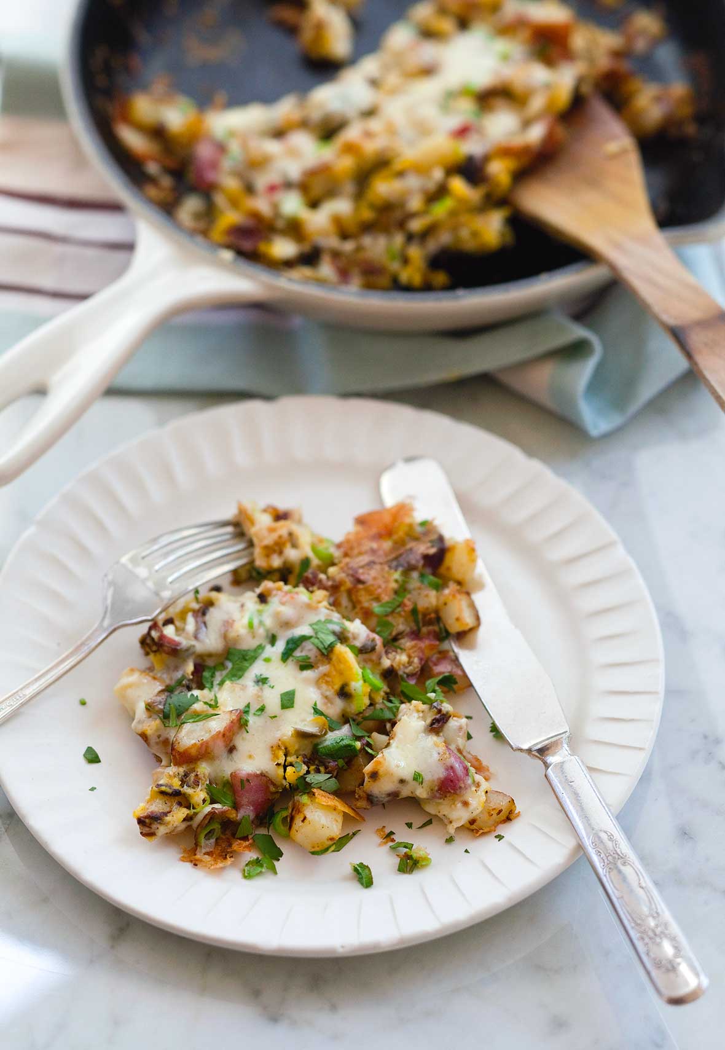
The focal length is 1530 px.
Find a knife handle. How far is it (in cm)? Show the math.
Pixel: (624, 880)
Edges: (550, 743), (689, 1002)
Span in pixels = sqrt((689 - 550)^2 + (1002 - 743)^2) = 294 px
Actual span: about 9.4 cm
Distance from the camera = focal length * actual span / span in pixels = 1530 * 9.4 / 294 = 48.9 cm
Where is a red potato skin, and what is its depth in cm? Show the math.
Pixel: (208, 741)
Edges: (172, 761), (241, 716)
Span in pixels = sqrt((241 - 172)^2 + (761 - 716)^2) = 82 px
Actual span: about 2.8 cm
Distance from the camera = focal length * actual span / span in pixels = 1530 * 2.8 / 82 = 52.2 cm
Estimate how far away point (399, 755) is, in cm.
52.1
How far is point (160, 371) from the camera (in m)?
0.711
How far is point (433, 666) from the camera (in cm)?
57.1
